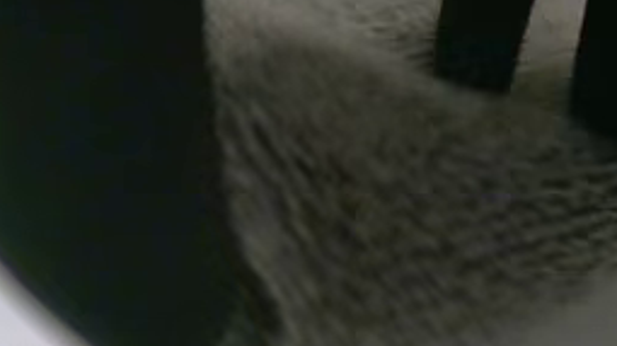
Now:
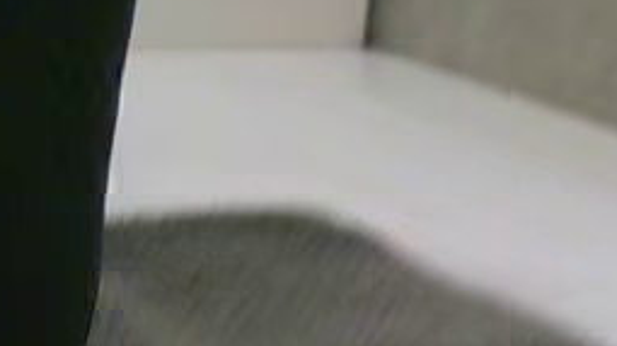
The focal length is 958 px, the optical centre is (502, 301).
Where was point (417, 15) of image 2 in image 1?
out of view
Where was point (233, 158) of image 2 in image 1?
out of view
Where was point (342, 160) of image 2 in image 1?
out of view
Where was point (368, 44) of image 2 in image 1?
out of view
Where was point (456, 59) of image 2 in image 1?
out of view
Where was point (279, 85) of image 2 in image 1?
out of view
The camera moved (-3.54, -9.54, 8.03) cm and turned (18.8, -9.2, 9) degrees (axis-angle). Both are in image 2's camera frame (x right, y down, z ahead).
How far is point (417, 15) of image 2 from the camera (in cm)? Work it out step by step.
Match in image 1: out of view, so can't triangulate
Estimated depth ~ 92.7 cm
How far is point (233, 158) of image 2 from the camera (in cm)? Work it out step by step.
Match in image 1: out of view, so can't triangulate
Estimated depth ~ 62.2 cm
